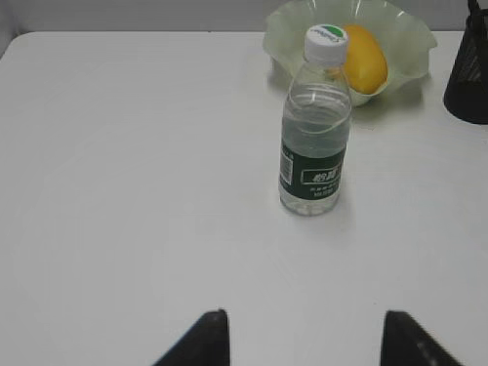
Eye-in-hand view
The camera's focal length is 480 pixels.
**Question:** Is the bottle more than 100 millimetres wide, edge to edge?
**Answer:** no

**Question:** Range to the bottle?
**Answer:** ~377 millimetres

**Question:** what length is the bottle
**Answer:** ~172 millimetres

